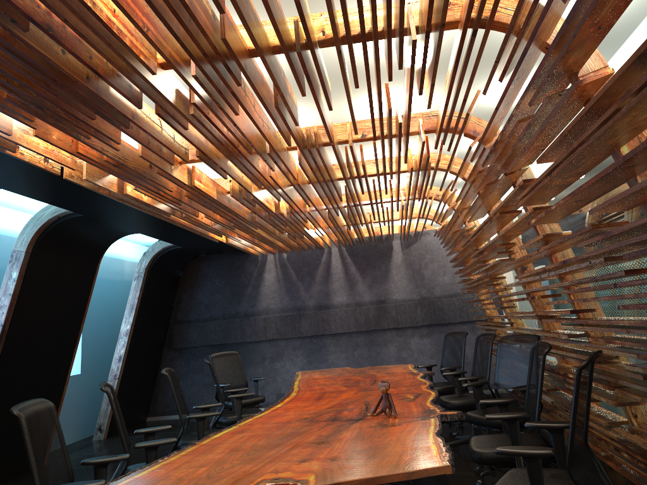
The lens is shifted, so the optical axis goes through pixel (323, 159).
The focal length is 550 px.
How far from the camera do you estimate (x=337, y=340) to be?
10655 millimetres

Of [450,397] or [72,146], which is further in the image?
[450,397]

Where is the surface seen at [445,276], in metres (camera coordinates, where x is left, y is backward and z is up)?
(-2.36, -10.73, -2.26)

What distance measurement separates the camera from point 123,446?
3928mm

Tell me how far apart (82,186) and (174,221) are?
2.16 m

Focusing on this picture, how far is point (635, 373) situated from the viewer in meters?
3.30

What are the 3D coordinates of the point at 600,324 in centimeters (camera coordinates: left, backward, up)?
(-176, -353, -105)

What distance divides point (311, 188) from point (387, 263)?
4808 mm

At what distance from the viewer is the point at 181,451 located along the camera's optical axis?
11.4 feet

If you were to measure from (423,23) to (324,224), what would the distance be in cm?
626

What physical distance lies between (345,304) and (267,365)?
189cm

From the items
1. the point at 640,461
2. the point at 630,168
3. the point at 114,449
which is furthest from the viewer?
the point at 114,449

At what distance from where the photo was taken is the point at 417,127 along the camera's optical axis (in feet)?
16.5

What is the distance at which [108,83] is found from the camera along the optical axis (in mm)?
3144

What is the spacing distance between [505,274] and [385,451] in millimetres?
8181

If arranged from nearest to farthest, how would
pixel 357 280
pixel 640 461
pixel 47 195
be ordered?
pixel 640 461, pixel 47 195, pixel 357 280

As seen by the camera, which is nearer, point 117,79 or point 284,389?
point 117,79

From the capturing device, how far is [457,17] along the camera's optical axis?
3157 mm

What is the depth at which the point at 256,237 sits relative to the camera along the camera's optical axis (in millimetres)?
8918

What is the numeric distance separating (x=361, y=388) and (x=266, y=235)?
3.72 metres

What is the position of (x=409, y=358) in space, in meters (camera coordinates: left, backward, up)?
(-1.62, -10.41, -3.74)

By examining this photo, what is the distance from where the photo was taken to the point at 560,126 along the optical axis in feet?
11.0
